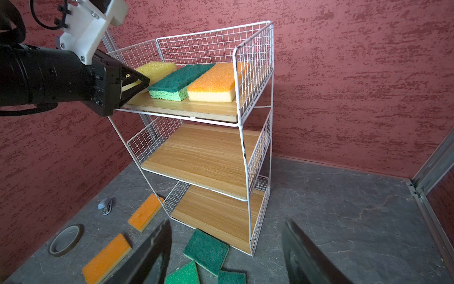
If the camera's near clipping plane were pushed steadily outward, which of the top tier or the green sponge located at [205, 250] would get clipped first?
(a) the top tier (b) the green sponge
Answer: (a) the top tier
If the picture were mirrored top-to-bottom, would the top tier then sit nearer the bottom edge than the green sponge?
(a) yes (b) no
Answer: (a) yes
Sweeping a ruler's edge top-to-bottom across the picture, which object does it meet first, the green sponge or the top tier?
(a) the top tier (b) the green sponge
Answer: (a) the top tier
